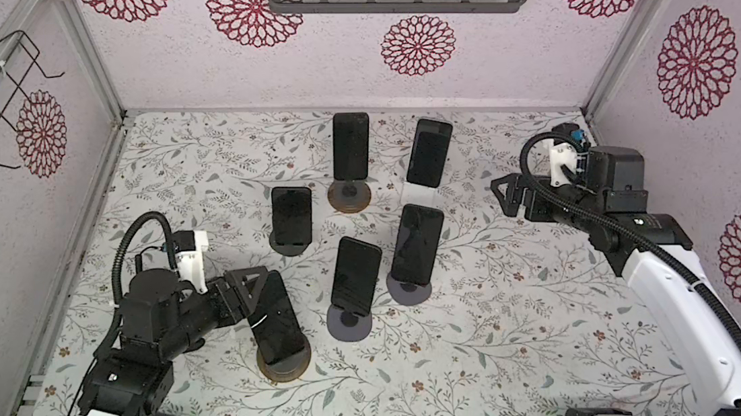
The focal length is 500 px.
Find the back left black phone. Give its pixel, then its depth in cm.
(350, 136), 97.6 cm
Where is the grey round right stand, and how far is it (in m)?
(405, 292), 0.937 m
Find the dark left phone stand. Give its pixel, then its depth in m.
(284, 242), 0.961 m
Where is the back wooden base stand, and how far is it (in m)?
(346, 196), 1.074 m
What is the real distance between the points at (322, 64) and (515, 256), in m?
0.60
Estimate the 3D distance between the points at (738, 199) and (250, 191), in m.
0.90
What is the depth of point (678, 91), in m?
0.99
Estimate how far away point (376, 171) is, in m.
1.12
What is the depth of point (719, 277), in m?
0.88
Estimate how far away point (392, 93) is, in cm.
125.6
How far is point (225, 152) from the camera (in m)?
1.16
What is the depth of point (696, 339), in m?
0.47
